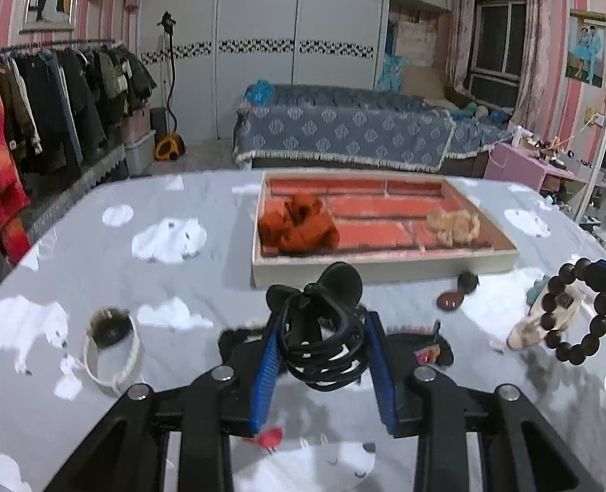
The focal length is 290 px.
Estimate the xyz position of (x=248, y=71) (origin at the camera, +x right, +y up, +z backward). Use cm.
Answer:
(-66.8, 202.4, -287.7)

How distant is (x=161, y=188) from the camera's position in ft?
1.560

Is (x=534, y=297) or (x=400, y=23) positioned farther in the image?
(x=400, y=23)

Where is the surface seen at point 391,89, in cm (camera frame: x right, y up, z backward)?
(109.0, 198.0, -313.4)

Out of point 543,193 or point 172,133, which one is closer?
point 543,193

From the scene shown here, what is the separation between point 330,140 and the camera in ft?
4.952

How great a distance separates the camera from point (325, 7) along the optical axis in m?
2.473

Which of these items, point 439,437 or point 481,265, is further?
point 481,265

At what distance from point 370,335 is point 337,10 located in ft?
12.096

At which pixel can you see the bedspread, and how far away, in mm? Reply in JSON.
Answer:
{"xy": [108, 424], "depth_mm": 48}

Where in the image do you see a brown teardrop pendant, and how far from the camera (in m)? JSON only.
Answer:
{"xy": [451, 300], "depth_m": 0.268}

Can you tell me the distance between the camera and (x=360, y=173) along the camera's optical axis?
1.559 ft

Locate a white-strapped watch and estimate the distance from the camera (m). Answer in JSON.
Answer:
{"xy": [111, 349], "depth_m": 0.212}

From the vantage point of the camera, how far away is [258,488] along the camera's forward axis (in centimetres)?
13.4

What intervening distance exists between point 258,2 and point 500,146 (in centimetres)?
291.9

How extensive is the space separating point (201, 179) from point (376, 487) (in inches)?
20.52

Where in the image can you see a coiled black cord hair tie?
(322, 335)

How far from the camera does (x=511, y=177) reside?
149.4cm

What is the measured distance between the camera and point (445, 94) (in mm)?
3008

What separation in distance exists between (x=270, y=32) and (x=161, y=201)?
10.565 feet

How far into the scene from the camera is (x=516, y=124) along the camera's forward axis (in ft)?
6.084
